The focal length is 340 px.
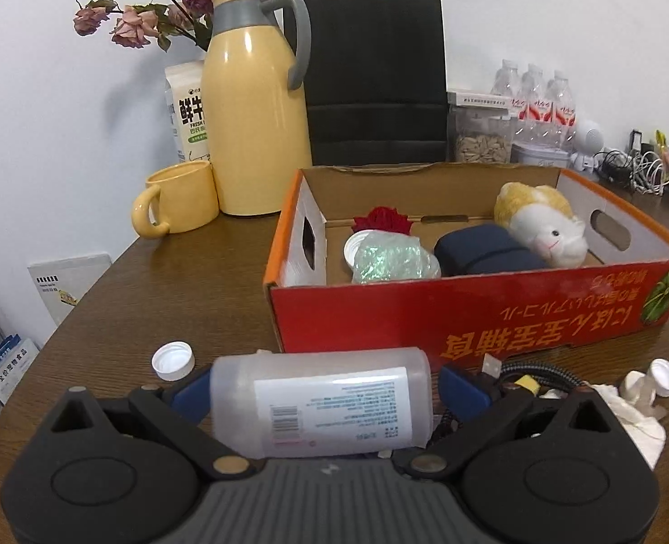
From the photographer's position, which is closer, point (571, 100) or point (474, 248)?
point (474, 248)

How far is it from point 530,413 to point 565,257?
0.731ft

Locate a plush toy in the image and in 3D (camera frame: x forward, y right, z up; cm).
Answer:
(541, 225), at (25.8, 18.4, 4.2)

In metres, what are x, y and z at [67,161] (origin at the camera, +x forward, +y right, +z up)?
(0.625, -0.678, 0.290)

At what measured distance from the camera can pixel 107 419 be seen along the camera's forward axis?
0.066m

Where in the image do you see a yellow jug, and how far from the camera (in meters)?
[256,108], 0.362 meters

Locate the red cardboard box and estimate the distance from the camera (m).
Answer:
(469, 316), 0.161 m

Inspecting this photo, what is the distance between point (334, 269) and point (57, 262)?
966 millimetres

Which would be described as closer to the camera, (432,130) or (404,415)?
(404,415)

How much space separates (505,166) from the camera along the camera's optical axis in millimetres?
343

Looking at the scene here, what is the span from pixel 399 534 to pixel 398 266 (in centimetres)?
16.5

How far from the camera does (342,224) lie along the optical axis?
0.371 m

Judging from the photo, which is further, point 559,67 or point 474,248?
point 559,67

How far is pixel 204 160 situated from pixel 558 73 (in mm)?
689

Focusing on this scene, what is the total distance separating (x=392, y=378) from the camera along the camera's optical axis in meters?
0.115

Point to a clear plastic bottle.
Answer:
(320, 406)

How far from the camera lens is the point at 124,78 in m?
0.538

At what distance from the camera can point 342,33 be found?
1.419 feet

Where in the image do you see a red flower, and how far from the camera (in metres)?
[383,219], 0.306 metres

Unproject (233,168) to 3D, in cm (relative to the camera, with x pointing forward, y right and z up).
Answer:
(39.9, -12.6, 13.1)

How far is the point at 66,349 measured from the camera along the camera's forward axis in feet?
0.740

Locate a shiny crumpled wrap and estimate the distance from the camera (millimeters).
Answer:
(392, 262), 199 millimeters

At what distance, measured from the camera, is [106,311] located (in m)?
0.271
